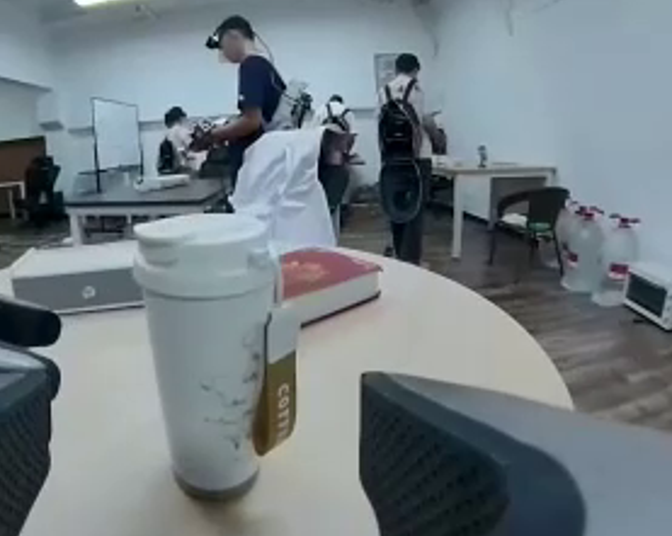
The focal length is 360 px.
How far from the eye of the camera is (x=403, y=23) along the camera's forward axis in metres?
4.857

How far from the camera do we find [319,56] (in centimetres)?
473.9

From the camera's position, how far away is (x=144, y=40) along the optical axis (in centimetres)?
408.3

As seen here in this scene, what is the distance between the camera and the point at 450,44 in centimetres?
462.5

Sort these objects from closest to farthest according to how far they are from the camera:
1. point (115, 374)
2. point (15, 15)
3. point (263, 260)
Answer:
point (263, 260) < point (115, 374) < point (15, 15)

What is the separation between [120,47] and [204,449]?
19.055 feet

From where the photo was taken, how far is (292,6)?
4424mm

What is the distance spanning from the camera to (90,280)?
47.9 centimetres

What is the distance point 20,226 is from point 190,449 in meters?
5.598

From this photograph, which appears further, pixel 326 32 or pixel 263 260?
pixel 326 32

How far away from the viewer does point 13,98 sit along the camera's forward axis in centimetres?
355.3

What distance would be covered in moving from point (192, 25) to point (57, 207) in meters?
3.424

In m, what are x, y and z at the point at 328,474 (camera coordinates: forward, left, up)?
(0.293, -0.002, -0.165)

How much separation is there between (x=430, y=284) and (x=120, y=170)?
4.749m

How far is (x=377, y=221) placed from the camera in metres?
4.938

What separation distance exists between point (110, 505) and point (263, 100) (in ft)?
6.221

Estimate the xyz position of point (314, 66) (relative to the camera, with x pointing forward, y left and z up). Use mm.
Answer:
(4767, 160, 2795)

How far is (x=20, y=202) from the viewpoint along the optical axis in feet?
12.632

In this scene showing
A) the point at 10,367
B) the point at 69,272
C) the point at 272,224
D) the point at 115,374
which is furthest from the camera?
the point at 272,224

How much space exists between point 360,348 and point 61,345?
1.284 ft

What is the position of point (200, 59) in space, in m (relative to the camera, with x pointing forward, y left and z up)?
(4.376, 1.755, 2.946)

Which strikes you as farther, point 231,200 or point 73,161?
point 73,161

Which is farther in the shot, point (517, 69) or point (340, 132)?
point (517, 69)
